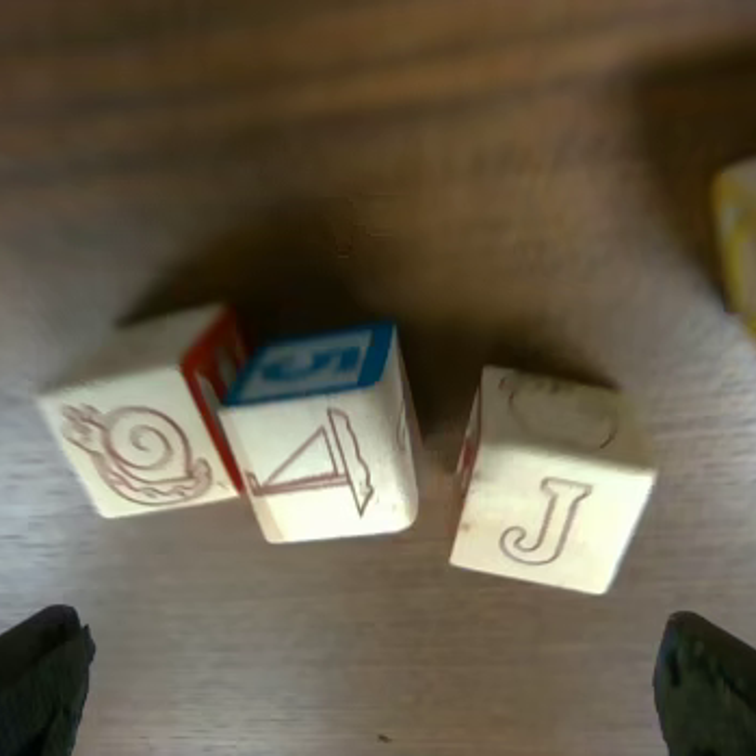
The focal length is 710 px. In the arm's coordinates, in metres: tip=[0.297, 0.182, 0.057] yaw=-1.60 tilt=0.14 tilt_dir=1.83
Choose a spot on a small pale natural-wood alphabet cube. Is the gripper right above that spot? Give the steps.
Small pale natural-wood alphabet cube: pixel (555, 473)
Where the gripper would land: (396, 492)
Error right in the image ≈ 0.027 m
Error up in the image ≈ 0.007 m
Image right, in the arm's axes = (cos(yaw), sin(yaw)) = (cos(-1.60), sin(-1.60)) = (-0.029, -1.000)
Image up, in the arm's axes = (-sin(yaw), cos(yaw)) = (1.000, -0.029)
Move = error right × image right + error up × image up = 0.027 × (-0.029, -1.000) + 0.007 × (1.000, -0.029) = (0.006, -0.027) m
Target = tip + move = (0.297, 0.182) + (0.006, -0.027) = (0.303, 0.155) m
Length of the move = √(0.006² + (-0.027)²) = 0.028 m
Lined up (within 0.02 m)? 0.028 ≥ 0.02, so no
